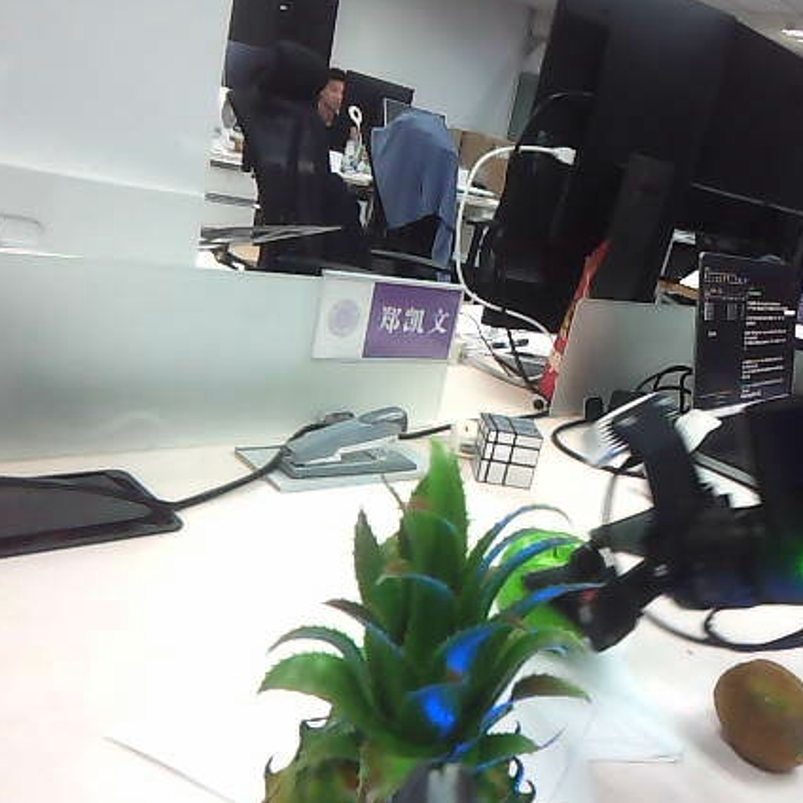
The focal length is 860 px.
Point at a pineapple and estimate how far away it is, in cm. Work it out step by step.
Pixel: (417, 694)
Opposite edges: (284, 659), (583, 696)
Apparent size = sqrt((583 - 284)^2 + (696 - 659)^2) = 301 px
Actual size: about 9.6 cm
Depth = focal length * actual size / apparent size = 860 * 9.6 / 301 = 27.4 cm
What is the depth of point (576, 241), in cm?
127.9
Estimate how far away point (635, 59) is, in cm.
121.8
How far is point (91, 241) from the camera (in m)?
0.792
